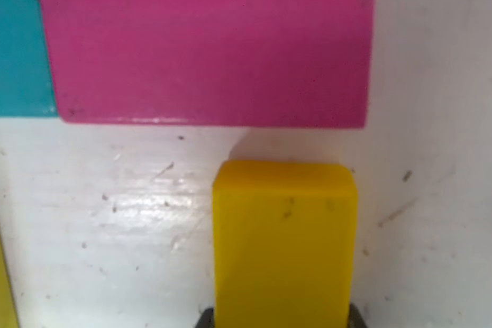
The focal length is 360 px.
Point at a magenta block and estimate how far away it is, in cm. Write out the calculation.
Location: (181, 41)
Edge pixels: (47, 42), (371, 42)
Apparent size = 371 − 47 = 324 px
Physical size ≈ 6.0 cm
Distance from the camera = focal length × physical size / apparent size = 360 × 6.0 / 324 = 6.7 cm
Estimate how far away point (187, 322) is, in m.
0.101
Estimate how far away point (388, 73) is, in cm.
7.9
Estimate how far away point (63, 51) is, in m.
0.067
